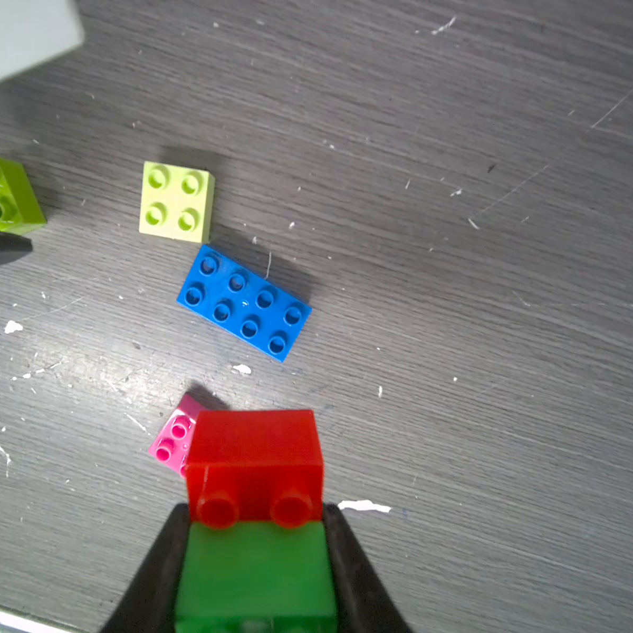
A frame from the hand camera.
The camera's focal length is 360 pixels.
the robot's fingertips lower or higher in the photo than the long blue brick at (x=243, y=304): lower
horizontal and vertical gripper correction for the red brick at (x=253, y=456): 0.003 metres left / 0.028 metres up
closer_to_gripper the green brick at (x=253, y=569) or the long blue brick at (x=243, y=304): the green brick
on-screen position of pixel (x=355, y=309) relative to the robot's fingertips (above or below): above
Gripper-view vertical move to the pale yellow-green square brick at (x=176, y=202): up
